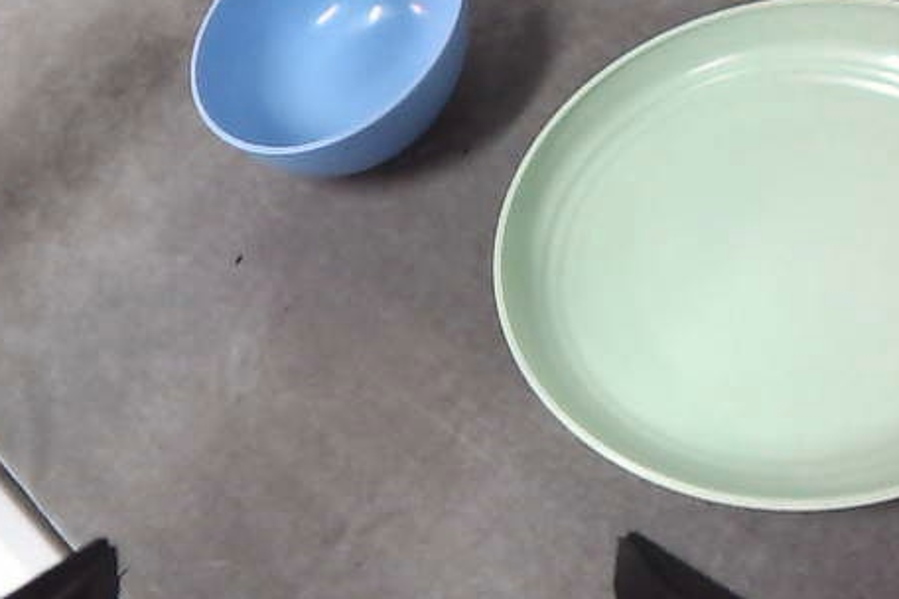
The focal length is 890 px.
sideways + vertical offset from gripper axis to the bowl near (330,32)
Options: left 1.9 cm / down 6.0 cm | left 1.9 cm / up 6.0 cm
left 1.9 cm / up 6.0 cm

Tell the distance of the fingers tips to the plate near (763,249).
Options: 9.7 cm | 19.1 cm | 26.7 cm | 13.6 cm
26.7 cm

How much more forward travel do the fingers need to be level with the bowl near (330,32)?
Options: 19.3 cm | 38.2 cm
38.2 cm

